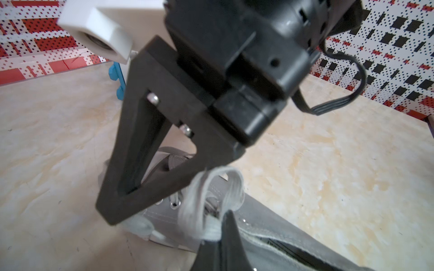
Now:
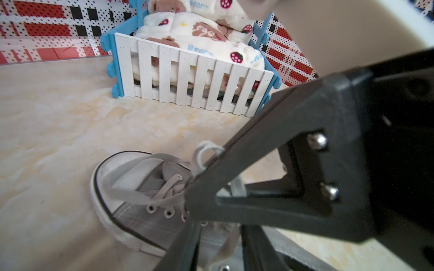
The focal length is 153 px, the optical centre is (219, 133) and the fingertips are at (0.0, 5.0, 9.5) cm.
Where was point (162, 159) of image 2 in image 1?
[169, 153]
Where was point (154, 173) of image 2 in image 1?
[160, 166]
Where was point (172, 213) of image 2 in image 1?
[177, 204]
